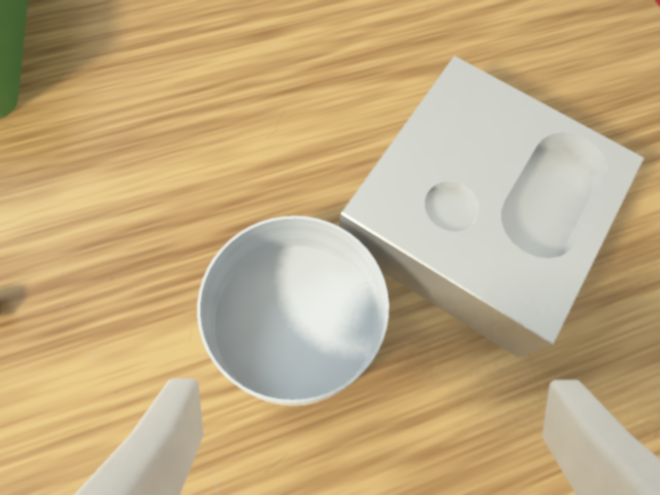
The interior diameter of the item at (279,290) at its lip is 7.7 cm.
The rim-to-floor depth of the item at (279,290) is 3.3 cm.
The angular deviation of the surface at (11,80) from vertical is 0°.
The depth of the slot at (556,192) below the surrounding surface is 1.5 cm.
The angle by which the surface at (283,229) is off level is 89°.
